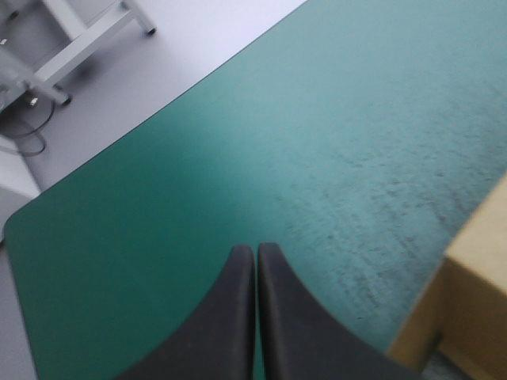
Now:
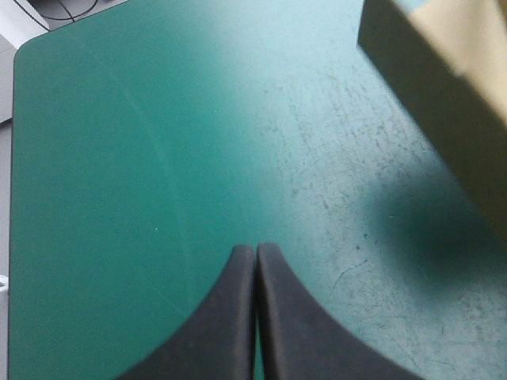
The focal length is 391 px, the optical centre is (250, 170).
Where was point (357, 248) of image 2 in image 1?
hidden
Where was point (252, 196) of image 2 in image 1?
hidden
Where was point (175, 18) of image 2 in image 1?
[133, 168]
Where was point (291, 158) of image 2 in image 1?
hidden
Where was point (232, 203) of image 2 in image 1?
hidden
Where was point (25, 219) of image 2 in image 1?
out of view
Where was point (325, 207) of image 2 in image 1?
hidden
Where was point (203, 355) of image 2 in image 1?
on the gripper
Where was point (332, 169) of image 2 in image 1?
hidden
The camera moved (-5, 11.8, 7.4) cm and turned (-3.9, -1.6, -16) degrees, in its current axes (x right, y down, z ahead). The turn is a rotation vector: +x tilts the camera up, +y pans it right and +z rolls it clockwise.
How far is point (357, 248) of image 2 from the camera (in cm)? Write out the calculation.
Same point in image 1: hidden, so can't triangulate
Depth by eye ~ 35.9 cm
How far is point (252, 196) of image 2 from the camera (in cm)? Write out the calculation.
Same point in image 1: hidden, so can't triangulate
Depth by eye ~ 40.7 cm
